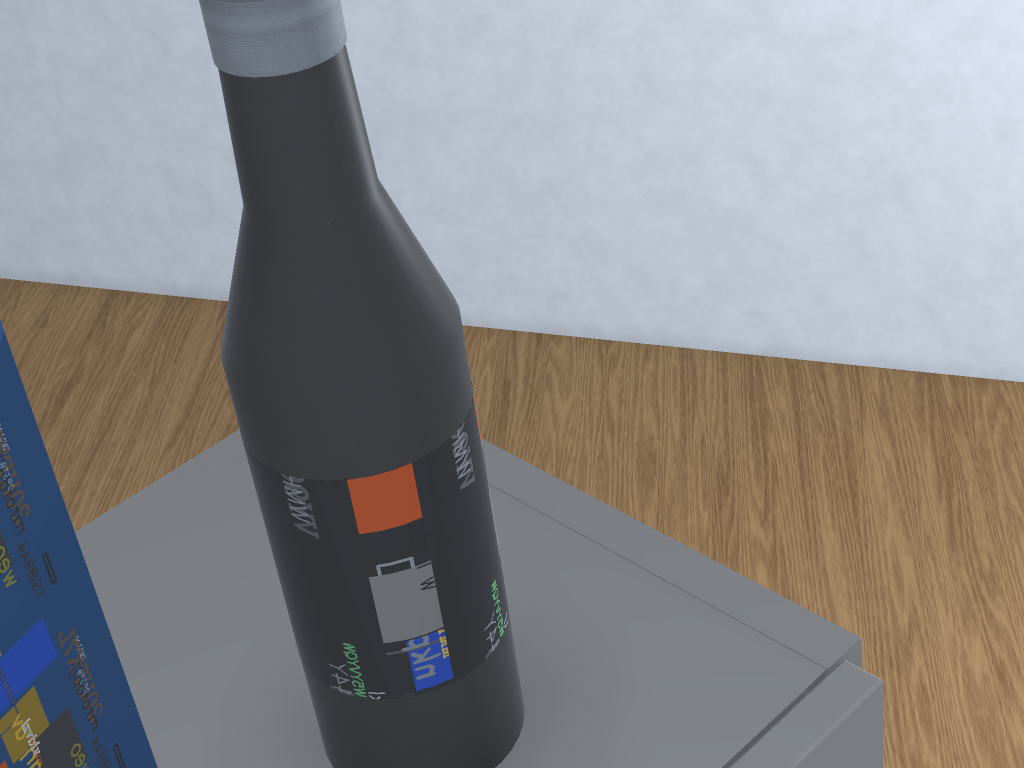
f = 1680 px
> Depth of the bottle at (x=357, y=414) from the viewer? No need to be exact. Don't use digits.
Thirty-nine centimetres.
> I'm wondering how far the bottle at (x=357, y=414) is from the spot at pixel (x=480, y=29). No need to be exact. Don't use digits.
Two hundred eighty-three centimetres.
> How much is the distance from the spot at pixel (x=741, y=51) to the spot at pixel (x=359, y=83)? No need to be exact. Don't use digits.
Seventy-eight centimetres.
